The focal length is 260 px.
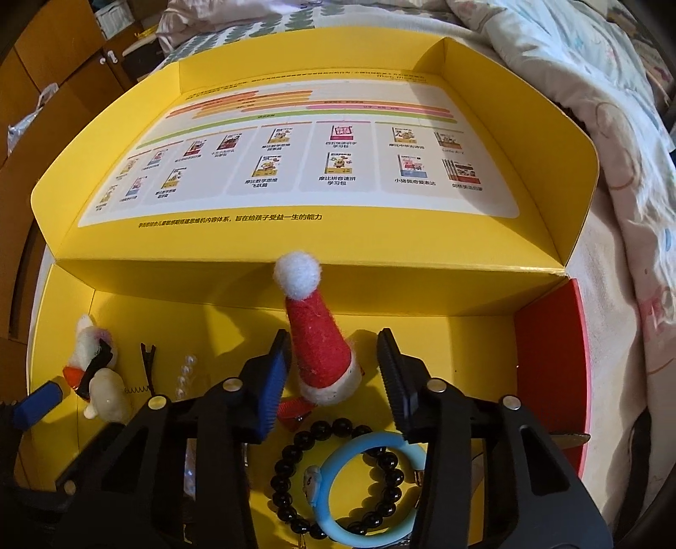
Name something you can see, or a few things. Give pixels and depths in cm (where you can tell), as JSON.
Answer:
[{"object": "red felt Santa-hat clip", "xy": [317, 338], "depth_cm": 8.9}, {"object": "black bead bracelet", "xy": [296, 460]}]

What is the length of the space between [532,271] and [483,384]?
0.07m

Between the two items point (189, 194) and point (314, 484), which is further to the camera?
point (189, 194)

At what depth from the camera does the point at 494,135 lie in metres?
0.14

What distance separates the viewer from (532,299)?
0.11 metres

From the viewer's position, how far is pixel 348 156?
12.2cm

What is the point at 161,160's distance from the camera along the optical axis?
0.470 feet

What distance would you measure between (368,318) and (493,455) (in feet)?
0.30

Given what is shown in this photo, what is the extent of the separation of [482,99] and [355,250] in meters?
0.16

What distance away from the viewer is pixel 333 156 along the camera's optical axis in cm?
12.2

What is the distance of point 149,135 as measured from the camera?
6.99 inches

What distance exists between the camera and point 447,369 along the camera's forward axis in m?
0.12

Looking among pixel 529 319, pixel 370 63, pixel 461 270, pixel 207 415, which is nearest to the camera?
pixel 207 415

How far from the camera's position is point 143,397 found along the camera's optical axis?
11.9cm

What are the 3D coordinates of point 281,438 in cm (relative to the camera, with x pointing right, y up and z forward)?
(-2.6, -8.3, 10.9)

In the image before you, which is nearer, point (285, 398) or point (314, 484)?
point (314, 484)

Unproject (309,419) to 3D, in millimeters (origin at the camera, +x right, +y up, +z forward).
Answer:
(-12, -72, 112)

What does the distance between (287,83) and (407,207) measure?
7.47 inches
